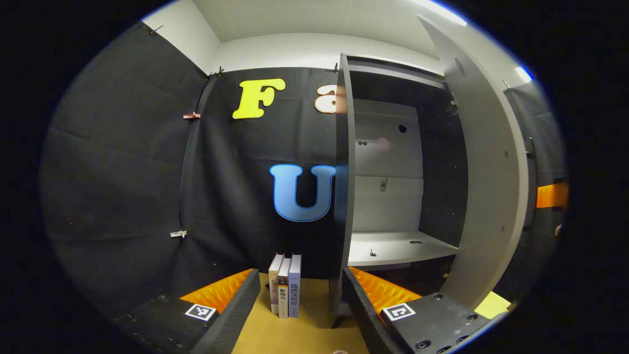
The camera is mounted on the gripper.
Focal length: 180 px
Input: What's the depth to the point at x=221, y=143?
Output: 32.2 in
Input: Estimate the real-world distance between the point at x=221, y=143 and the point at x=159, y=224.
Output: 22.3 in
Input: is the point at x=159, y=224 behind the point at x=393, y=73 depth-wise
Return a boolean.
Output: true
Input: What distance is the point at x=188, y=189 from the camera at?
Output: 29.4 in
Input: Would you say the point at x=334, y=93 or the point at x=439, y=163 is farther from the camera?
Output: the point at x=334, y=93
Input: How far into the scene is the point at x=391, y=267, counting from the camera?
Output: 23.5 in
